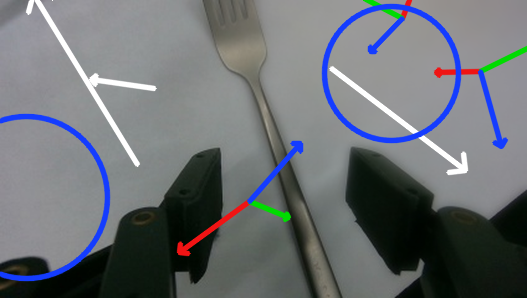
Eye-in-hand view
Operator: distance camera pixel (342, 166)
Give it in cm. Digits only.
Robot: 13.1
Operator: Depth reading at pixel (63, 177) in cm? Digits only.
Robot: 12.4
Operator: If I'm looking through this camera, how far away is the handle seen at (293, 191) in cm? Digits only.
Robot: 12.8
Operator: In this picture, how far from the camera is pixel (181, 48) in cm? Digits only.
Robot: 13.0
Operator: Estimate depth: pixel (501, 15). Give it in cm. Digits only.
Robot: 13.9
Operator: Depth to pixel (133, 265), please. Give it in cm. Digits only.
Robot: 5.2
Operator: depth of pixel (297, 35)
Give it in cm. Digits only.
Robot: 13.3
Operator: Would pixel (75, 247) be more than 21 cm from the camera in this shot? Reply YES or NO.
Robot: NO
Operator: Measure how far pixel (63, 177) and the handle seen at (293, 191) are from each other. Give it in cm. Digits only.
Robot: 10.7
